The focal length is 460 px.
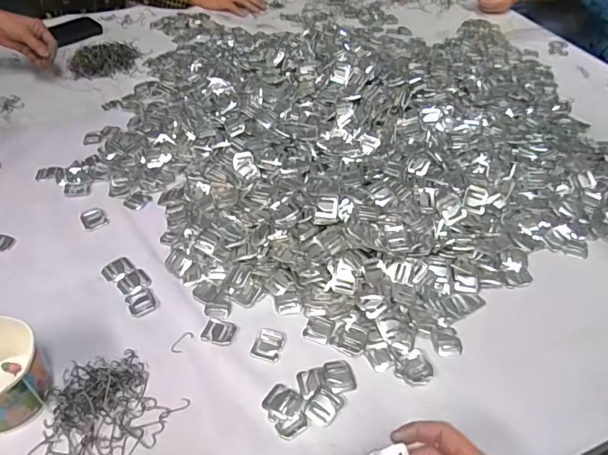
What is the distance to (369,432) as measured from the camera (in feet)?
1.466

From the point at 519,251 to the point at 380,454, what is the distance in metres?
0.363

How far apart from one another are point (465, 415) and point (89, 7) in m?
1.247

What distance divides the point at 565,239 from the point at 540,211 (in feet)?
0.165

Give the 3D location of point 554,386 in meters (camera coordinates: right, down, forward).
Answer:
(0.265, 0.168, 0.485)

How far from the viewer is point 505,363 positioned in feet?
1.645

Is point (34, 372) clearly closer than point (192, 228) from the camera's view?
Yes

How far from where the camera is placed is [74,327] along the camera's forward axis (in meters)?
0.523

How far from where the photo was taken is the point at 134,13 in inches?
43.42

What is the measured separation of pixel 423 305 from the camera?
54.0 cm

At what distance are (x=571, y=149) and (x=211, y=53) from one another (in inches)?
26.79

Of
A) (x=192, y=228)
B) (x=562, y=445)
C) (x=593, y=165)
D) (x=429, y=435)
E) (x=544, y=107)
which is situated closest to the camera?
(x=429, y=435)

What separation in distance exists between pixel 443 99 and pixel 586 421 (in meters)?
0.498

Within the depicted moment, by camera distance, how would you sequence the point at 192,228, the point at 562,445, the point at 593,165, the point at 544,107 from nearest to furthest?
the point at 562,445 < the point at 192,228 < the point at 593,165 < the point at 544,107

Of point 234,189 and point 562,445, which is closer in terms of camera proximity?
point 562,445

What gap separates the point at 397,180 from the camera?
607 millimetres

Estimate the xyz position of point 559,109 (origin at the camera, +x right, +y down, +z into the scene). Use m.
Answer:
(0.455, -0.211, 0.817)

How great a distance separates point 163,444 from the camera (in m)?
0.437

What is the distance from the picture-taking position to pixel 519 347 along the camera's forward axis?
0.519 m

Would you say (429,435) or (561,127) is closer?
(429,435)

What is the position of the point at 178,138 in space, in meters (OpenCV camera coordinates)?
(-0.199, -0.141, 0.726)

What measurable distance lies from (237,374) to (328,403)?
0.099m

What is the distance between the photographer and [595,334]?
1.767 feet
